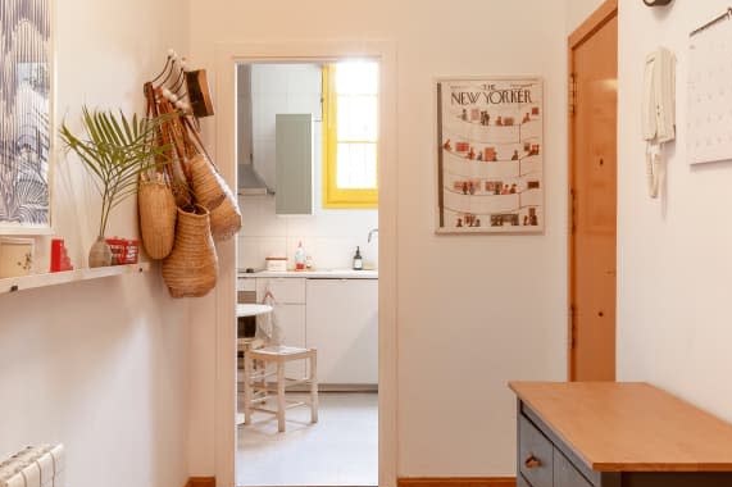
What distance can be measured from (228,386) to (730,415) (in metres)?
2.51

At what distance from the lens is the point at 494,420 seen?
3.64 m

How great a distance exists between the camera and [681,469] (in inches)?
53.8

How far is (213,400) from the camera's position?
3632 mm

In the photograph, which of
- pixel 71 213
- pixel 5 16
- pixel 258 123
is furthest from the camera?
pixel 258 123

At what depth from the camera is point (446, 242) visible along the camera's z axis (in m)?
3.62

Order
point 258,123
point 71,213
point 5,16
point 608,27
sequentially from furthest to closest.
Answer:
point 258,123 > point 608,27 > point 71,213 > point 5,16

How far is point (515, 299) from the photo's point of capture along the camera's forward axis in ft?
11.9

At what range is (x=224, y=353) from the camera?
11.9ft

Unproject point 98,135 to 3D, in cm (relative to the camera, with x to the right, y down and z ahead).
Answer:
(-81, -33, 220)

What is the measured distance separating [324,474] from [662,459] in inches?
109

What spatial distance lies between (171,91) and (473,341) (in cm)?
186

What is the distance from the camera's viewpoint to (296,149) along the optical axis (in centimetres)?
601

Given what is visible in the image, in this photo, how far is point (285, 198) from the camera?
605cm

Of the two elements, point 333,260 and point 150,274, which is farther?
point 333,260

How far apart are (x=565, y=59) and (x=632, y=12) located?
4.42 ft

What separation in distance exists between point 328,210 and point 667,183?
4430 millimetres

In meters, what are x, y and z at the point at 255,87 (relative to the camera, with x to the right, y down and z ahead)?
(-0.93, -1.32, 6.13)

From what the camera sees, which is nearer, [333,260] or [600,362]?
[600,362]

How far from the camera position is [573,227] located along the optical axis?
352 centimetres

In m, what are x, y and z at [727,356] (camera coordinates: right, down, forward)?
(0.83, 0.26, 1.66)

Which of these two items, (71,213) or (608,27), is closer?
(71,213)

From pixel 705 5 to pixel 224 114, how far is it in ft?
7.84
